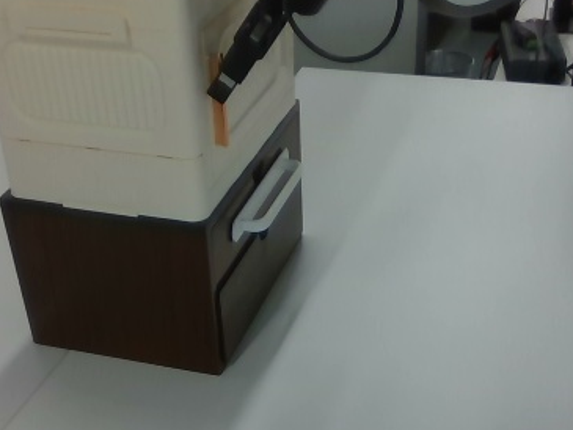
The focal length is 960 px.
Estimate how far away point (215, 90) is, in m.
0.96
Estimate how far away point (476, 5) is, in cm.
76.2
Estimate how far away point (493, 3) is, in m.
0.77
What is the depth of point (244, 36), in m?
0.88
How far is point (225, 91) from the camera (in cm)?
95.4
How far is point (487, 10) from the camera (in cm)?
77.3
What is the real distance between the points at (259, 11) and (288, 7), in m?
0.03
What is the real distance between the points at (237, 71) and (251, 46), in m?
0.04
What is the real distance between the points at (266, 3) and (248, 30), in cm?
3.2
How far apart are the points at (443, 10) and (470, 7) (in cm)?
2.5
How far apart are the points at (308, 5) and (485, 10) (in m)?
0.18
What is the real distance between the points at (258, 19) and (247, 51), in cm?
3.1
